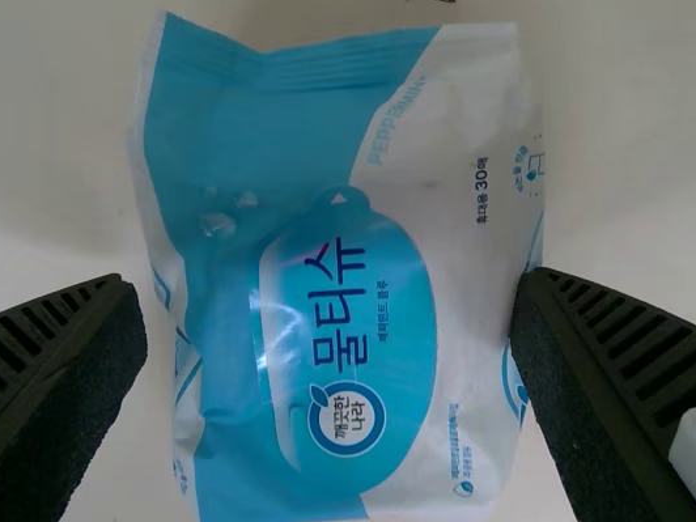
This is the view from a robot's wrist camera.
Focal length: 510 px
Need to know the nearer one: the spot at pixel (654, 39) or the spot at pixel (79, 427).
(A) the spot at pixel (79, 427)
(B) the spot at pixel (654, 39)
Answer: A
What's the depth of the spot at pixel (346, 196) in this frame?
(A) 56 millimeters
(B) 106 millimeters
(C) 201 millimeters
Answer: B
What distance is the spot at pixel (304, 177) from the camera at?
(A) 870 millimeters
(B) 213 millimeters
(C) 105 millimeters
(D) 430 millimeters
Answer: C
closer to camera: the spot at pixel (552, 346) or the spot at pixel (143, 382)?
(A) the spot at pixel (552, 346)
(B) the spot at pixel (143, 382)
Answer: A
